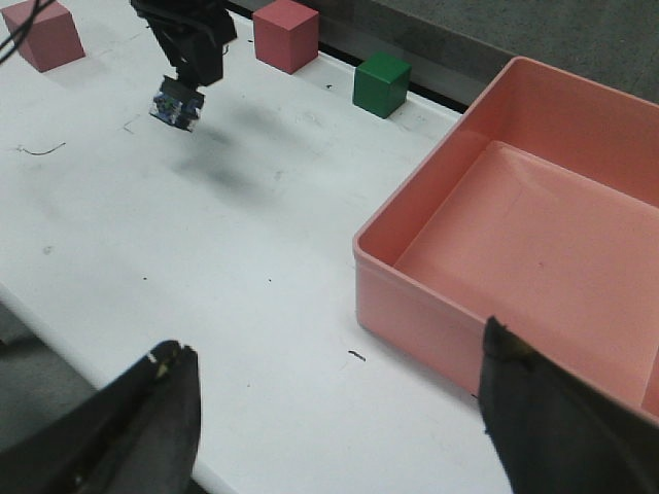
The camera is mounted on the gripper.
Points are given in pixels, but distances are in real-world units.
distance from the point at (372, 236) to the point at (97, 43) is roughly 0.519 m
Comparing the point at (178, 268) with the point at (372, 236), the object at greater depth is the point at (178, 268).
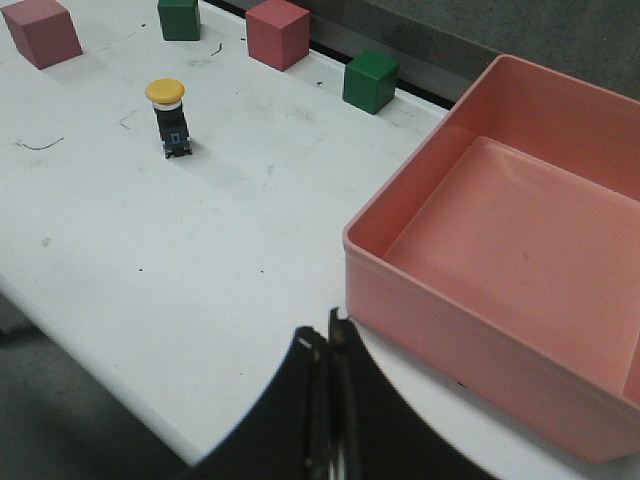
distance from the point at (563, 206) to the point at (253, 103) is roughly 0.373 m
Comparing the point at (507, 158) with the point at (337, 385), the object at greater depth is the point at (507, 158).
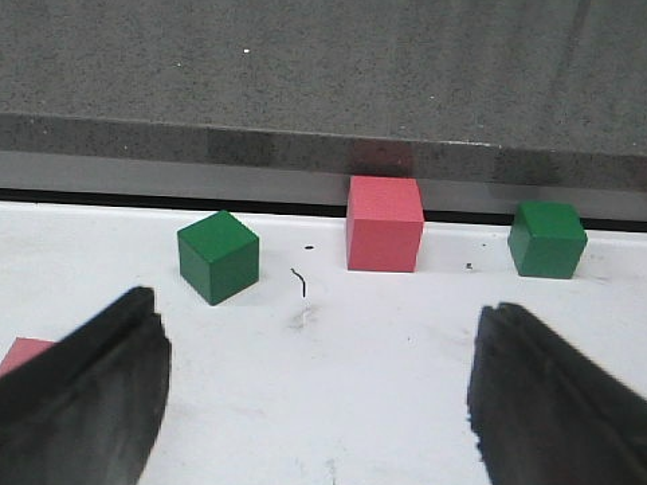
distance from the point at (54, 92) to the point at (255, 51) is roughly 0.203 m
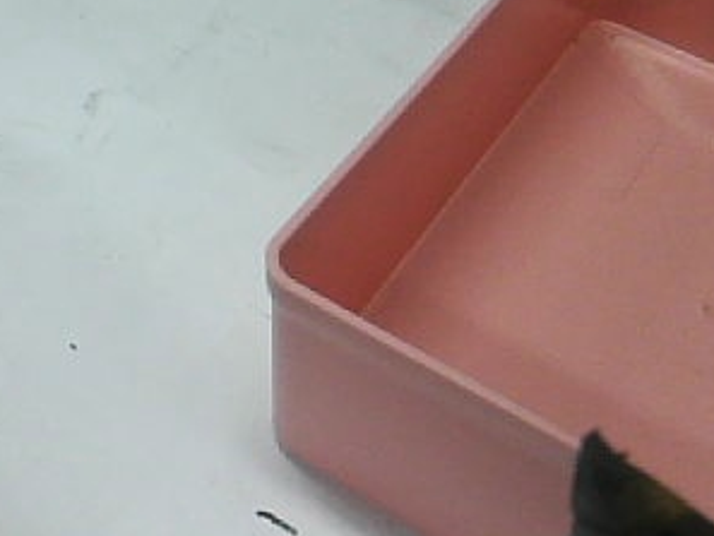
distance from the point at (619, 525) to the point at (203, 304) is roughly 0.373 m
